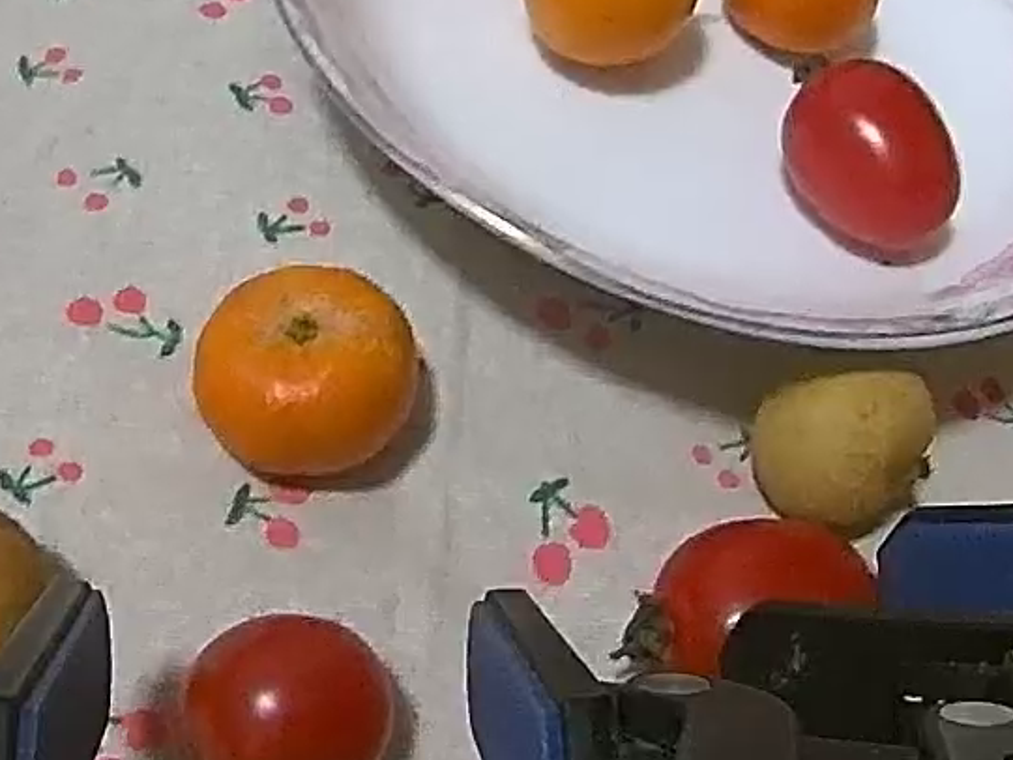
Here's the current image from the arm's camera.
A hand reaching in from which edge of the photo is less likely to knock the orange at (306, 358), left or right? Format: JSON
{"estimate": "right"}
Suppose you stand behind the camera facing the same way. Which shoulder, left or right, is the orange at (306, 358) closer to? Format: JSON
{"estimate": "left"}
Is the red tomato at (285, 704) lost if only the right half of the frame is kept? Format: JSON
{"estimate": "yes"}
